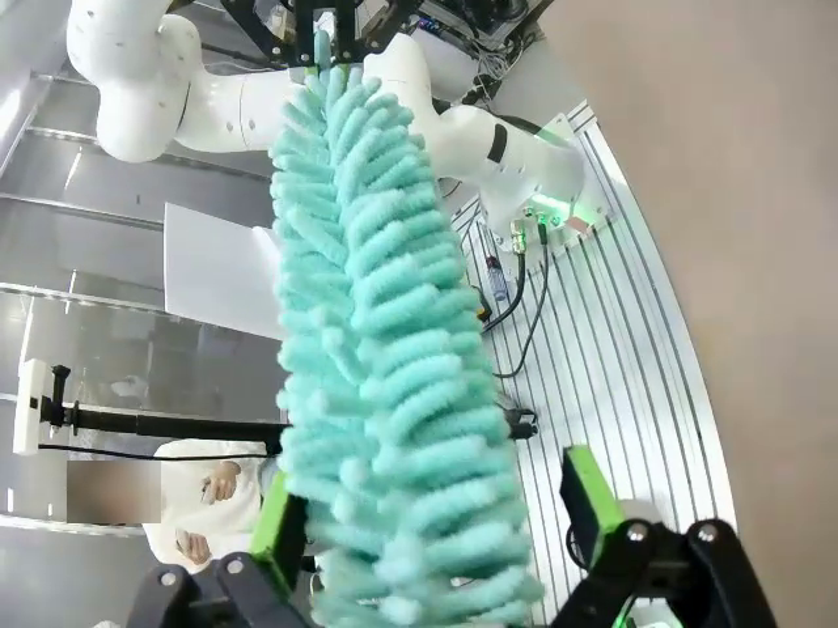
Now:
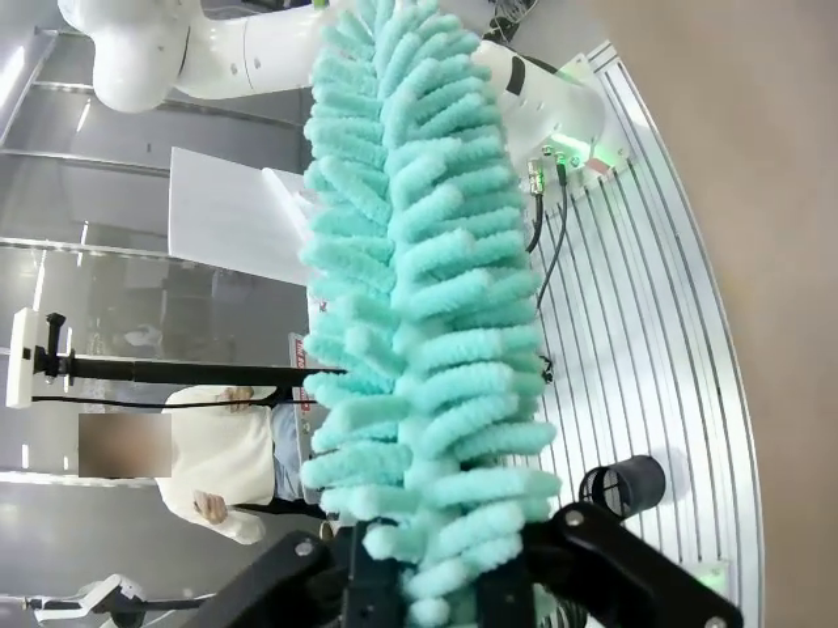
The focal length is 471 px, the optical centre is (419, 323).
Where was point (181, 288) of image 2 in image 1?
[167, 341]
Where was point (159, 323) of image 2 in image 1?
[145, 375]
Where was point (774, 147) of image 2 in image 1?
[743, 200]
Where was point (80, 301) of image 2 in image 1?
[67, 349]
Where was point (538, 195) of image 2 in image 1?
[520, 254]
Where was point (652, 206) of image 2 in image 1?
[630, 260]
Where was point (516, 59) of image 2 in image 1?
[499, 126]
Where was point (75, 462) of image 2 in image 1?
[62, 507]
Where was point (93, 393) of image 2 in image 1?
[81, 441]
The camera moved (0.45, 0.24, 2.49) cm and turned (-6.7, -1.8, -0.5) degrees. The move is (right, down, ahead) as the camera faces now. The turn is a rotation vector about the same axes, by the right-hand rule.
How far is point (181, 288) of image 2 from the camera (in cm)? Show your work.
Match in image 1: (167, 341)
Lens distortion: too large to triangulate
Depth by eye ~ 258.8 cm
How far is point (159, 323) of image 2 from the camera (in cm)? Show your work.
Match in image 1: (145, 375)
Lens distortion: too large to triangulate
Depth by eye ~ 244.8 cm
